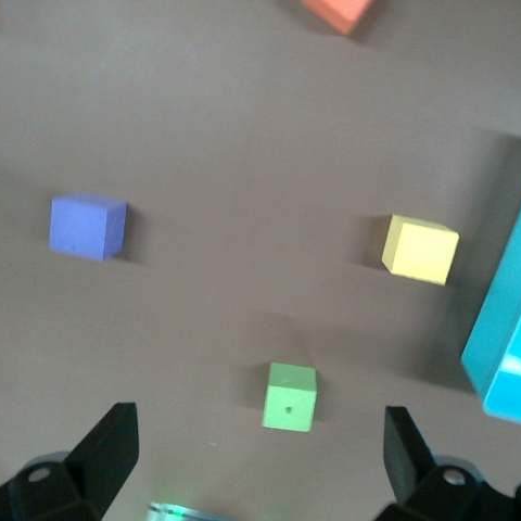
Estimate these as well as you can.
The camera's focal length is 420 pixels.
left or right of the jaws: the block @ (88,221)
Answer in a sentence.
Answer:
To line up with the block @ (88,221), the gripper must shift left.
how far is the block @ (88,221) off the gripper line vertically in the hand cam
Answer in a sentence.
Answer:
From the hand camera's perspective, the block @ (88,221) is offset from the gripper centerline by 6.9 centimeters up.
